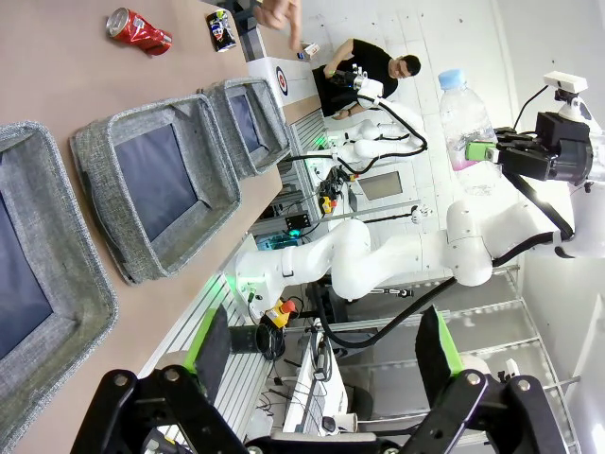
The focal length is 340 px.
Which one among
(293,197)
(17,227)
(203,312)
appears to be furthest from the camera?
(293,197)

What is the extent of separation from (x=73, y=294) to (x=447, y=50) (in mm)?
3441

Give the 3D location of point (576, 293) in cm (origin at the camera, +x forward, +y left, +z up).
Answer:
(202.3, -205.2, -47.2)

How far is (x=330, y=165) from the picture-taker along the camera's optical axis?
7.601 feet

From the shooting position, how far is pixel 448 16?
8.647ft

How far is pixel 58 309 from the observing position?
305mm

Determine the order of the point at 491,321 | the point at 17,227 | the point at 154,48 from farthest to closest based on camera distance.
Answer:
the point at 491,321 → the point at 154,48 → the point at 17,227

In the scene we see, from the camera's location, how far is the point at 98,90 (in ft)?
1.346

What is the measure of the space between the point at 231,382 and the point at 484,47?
341.0 cm

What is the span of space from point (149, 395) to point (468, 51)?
3556 mm

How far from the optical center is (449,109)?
0.367 m

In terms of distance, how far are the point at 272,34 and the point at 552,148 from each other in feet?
6.362

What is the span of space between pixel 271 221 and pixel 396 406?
2.043 meters

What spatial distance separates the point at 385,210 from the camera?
3.360m

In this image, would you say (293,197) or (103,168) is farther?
(293,197)

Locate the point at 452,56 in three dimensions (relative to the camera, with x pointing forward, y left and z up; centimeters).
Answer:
(278.9, -138.4, 167.7)

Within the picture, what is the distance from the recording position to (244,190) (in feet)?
2.755

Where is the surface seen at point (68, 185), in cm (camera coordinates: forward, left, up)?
(27.3, 23.0, 4.4)

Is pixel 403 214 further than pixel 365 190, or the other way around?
pixel 403 214

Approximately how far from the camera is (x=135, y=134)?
0.477 metres

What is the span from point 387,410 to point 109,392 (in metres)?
3.206

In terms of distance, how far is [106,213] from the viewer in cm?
37.7

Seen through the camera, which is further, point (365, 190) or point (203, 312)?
point (365, 190)
